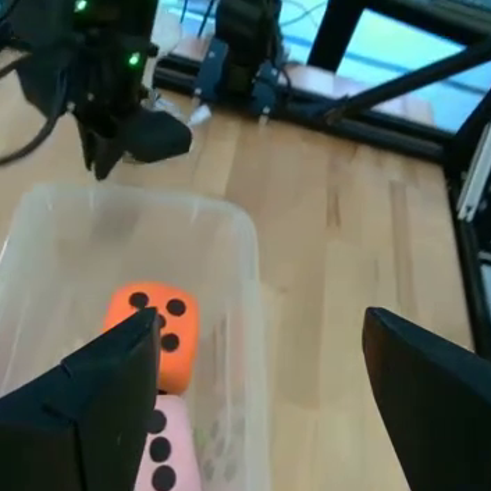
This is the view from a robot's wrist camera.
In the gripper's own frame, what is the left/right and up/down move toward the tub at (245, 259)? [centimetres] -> right by 1.3, down by 7.1
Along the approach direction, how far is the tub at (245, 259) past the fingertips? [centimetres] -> 23.4
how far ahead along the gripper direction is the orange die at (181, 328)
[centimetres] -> 23.2
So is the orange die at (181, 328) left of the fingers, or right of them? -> left
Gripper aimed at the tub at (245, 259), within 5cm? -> Nope.
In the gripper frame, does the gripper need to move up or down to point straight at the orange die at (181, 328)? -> down
